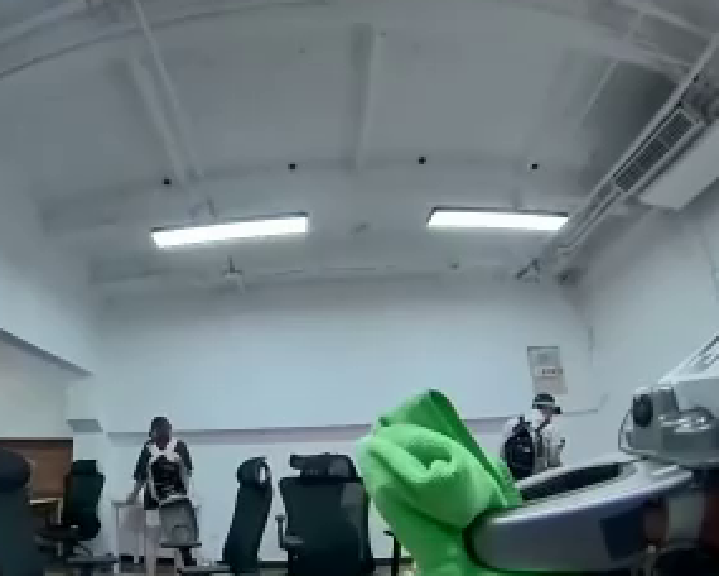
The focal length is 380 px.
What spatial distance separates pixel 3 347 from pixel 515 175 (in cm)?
599.9

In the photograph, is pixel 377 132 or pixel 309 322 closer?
pixel 377 132

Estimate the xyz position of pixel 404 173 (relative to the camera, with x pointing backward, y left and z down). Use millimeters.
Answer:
(-3462, -403, -980)

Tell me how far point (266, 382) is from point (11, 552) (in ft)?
10.02

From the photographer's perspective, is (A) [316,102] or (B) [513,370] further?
(B) [513,370]

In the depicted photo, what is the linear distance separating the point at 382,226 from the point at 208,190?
1.70m

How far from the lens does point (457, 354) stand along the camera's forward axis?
13.888ft

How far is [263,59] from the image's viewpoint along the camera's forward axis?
93.52 inches

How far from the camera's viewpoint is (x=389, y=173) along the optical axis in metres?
3.43

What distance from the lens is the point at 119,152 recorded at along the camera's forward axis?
261.8 centimetres

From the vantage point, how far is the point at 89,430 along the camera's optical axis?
3.17 metres

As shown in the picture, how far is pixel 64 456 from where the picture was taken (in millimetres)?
3018

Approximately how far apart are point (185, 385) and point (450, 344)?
289.8cm

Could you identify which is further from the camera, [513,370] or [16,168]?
[513,370]

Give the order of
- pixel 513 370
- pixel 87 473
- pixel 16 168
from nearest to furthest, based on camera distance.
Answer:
pixel 16 168 < pixel 87 473 < pixel 513 370

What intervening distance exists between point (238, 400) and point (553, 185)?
3.73 metres

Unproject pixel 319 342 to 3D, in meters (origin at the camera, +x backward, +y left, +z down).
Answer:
(-4.048, 0.412, 0.563)

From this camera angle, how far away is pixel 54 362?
2817 millimetres

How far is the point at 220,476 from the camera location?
3338 mm

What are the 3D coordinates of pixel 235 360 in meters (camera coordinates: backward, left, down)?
(-3.828, 1.279, 0.731)

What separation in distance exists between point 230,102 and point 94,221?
1.61m

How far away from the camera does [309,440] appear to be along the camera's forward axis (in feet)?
11.95

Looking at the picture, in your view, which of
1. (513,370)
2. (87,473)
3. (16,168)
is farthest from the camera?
(513,370)
